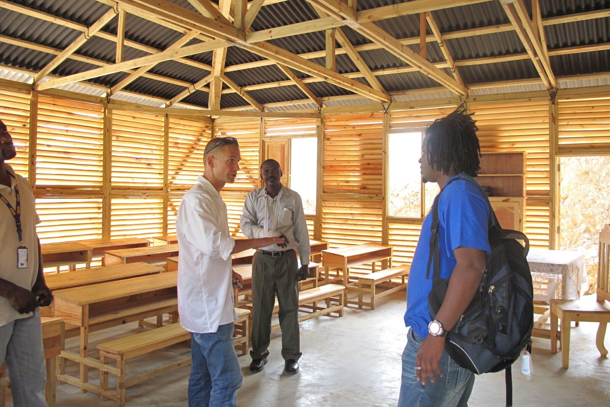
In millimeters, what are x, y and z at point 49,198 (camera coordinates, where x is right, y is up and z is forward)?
(-4535, 88, 8336)

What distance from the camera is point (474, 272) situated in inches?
66.2

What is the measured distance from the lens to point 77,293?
14.0ft

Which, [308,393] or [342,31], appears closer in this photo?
[308,393]

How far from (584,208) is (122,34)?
13.9 metres

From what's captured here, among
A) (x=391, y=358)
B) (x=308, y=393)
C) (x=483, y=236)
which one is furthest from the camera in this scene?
(x=391, y=358)

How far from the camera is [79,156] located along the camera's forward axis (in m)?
8.80

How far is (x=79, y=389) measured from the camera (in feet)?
13.2

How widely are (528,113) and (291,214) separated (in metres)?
5.38

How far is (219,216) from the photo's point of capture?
9.00 ft

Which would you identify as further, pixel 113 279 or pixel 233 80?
pixel 233 80

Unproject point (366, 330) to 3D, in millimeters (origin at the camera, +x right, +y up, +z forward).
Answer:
(781, -1621, 6000)

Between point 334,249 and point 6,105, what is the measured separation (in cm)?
600

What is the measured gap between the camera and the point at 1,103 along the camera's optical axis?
25.2ft

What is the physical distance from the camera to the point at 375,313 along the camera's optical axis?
6.93m

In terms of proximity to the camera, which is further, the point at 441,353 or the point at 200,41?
the point at 200,41

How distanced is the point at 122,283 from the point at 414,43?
5661 millimetres

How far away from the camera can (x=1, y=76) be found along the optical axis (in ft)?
25.5

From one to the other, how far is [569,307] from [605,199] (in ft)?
37.9

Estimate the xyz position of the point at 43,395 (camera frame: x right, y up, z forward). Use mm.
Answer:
(-1384, -1018, 2488)

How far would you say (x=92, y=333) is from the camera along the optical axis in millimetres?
5668

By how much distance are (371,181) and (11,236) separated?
24.0 feet

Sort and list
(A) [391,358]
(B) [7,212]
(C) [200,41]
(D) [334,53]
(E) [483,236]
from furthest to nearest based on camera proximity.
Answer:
(C) [200,41]
(D) [334,53]
(A) [391,358]
(B) [7,212]
(E) [483,236]
